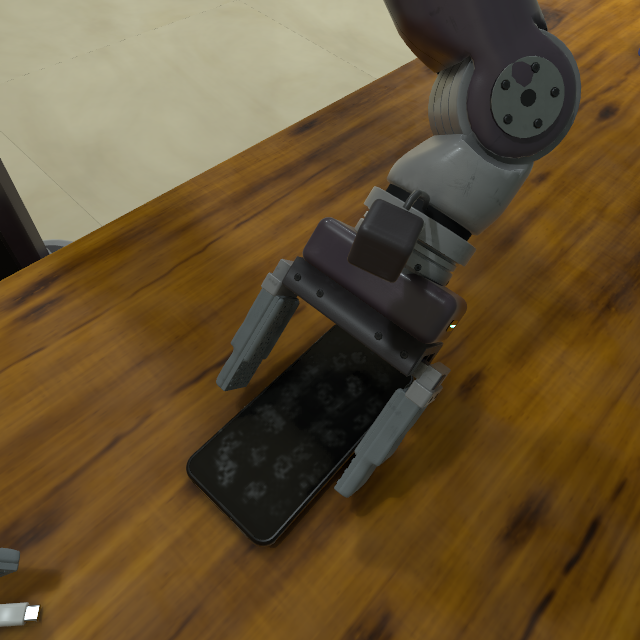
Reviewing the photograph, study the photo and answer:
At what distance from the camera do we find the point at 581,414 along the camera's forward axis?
1.290 feet

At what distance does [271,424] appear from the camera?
0.36 meters

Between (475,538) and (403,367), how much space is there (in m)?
0.14

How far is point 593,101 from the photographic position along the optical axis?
0.66 metres

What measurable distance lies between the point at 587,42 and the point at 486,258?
49.6cm

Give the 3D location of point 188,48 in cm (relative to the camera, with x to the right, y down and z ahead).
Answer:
(-51.3, -105.9, 200.4)

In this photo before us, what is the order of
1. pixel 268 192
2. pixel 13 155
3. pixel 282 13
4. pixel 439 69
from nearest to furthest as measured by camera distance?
pixel 439 69 → pixel 268 192 → pixel 13 155 → pixel 282 13

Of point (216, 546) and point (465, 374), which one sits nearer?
point (216, 546)

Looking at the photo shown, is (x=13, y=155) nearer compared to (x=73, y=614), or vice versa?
(x=73, y=614)

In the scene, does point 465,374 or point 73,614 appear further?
point 465,374

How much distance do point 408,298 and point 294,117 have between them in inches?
66.09

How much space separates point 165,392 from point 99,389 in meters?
0.05

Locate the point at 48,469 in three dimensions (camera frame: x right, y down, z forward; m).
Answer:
(-0.178, 0.098, 0.338)

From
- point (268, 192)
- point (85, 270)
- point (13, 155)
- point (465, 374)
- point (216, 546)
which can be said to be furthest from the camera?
point (13, 155)

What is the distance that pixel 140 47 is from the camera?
198.0cm

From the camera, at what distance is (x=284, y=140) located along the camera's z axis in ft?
1.83

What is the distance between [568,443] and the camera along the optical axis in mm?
378

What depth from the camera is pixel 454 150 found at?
0.848 ft

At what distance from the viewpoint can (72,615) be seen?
29.2cm

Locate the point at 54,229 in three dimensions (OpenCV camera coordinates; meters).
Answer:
(-0.729, -0.249, 1.411)

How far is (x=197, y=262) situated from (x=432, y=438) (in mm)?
245

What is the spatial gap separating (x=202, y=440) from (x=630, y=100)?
2.231ft

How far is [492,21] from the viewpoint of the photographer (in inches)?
9.42
